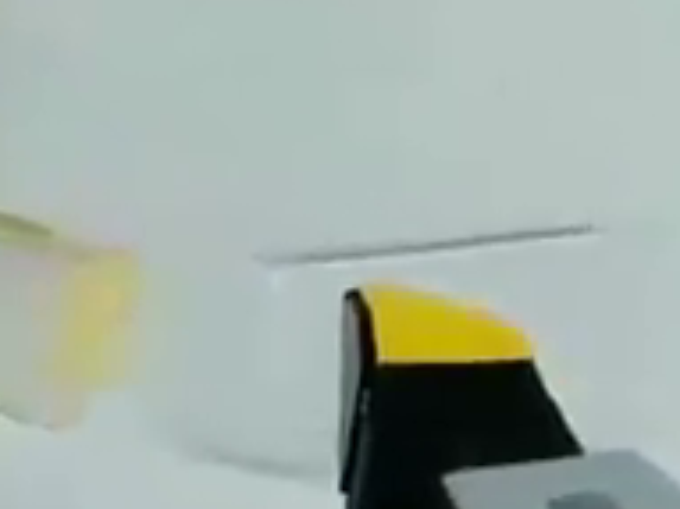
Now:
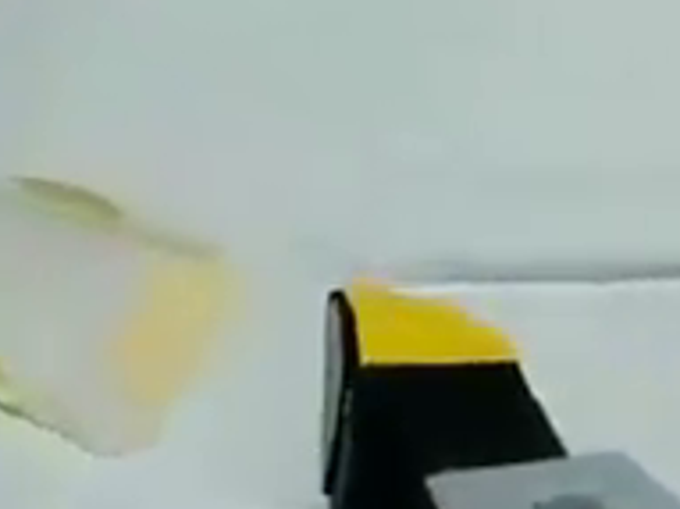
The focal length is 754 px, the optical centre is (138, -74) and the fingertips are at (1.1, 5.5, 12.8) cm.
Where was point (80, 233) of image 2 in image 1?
[15, 253]
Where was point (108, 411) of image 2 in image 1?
[47, 390]
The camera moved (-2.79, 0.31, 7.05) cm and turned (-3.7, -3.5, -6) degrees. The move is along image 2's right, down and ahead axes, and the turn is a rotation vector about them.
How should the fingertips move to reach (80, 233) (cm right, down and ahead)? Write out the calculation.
Match in image 1: (15, 253)
Lens distortion: too large to triangulate
Estimated depth ≈ 32.3 cm
Right of the camera ≈ -2.7 cm
Down from the camera ≈ 14.0 cm
Offset = (right, down, depth) - fingertips = (-2.7, 14.0, 32.3) - (1.1, 5.5, 12.8) = (-3.8, 8.5, 19.5) cm
Between the fingers? no
